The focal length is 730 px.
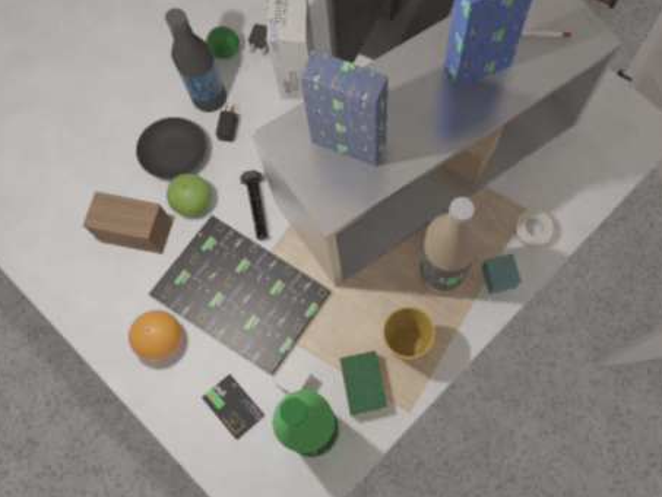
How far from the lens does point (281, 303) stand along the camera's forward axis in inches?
46.36

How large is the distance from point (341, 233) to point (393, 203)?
0.100 metres

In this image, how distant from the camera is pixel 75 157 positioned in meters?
1.289

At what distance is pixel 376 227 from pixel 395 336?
182mm

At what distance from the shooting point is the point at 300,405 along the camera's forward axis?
842 millimetres

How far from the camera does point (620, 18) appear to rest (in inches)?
90.37

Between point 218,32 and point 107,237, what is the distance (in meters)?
0.390

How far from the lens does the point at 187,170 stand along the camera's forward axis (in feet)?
4.132

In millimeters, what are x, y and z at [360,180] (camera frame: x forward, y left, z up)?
(975, -39, 90)

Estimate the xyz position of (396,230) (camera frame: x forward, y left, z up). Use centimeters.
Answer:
(120.2, -10.8, 3.0)

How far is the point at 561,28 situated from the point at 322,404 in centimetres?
63.0

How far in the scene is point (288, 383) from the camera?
3.647ft

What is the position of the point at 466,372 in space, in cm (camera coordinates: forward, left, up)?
(197.5, -36.9, -33.7)

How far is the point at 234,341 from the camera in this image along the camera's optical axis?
1164 mm

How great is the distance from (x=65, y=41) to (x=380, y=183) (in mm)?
707

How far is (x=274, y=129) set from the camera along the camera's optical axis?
1.005 m

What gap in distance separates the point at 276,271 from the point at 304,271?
0.044 meters

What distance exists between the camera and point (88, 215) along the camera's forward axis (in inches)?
45.97
